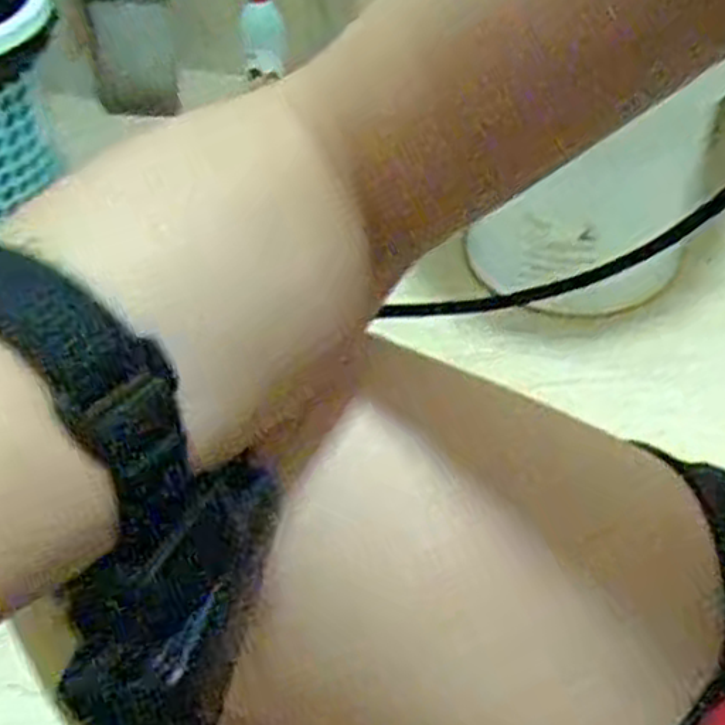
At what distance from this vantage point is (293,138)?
264 mm

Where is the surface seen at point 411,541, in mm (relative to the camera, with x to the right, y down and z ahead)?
(16, 59, 322)

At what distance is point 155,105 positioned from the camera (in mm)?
1413

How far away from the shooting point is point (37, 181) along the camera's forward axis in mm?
1066

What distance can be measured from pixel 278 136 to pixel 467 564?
0.16 metres

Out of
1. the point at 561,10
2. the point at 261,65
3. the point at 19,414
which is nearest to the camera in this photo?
the point at 19,414

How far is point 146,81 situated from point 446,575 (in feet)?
3.82

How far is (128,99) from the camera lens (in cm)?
133.3

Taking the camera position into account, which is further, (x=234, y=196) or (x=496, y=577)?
(x=496, y=577)

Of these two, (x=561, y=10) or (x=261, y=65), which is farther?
(x=261, y=65)

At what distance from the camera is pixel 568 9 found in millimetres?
252

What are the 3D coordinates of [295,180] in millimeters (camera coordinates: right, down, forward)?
(-19, -51, 272)

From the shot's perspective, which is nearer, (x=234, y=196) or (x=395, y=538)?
(x=234, y=196)

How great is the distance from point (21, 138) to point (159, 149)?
0.82 meters

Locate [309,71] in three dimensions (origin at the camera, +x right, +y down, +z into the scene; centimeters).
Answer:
(-1.4, -7.7, 25.6)

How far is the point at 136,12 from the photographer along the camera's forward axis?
1168 mm

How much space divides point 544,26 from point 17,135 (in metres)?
0.86

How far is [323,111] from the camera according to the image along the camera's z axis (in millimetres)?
263

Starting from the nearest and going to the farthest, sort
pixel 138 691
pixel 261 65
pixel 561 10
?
pixel 138 691 → pixel 561 10 → pixel 261 65

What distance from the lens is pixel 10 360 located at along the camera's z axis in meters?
0.20

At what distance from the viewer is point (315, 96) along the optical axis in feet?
0.85

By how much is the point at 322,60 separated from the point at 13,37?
76.6cm

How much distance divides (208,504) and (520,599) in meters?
0.14
